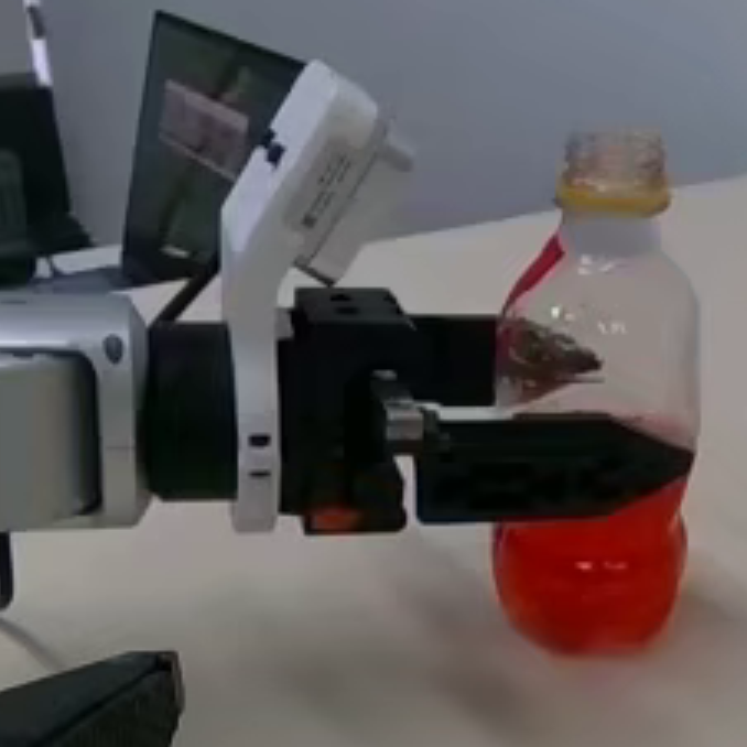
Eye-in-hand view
> how wide would u say the yellow cap is
Roughly is fine.
About 3 cm
> In this picture, how far from the camera is the yellow cap? Roughly is fine.
About 36 cm
> How much is the distance from the bottle at (586, 586) to the yellow cap at (616, 170)? Roughly is fine.
About 12 cm
